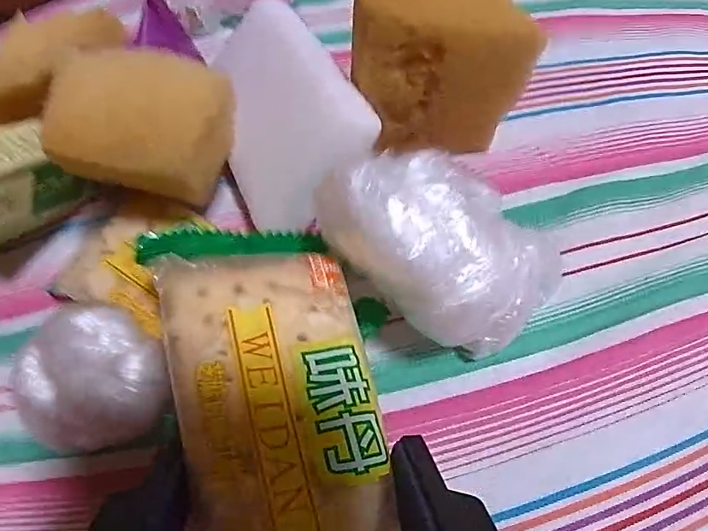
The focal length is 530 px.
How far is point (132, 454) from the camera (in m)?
0.16
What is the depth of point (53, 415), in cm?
14.2
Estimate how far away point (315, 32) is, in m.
0.24
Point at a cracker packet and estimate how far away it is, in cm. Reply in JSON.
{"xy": [285, 437], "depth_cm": 10.6}
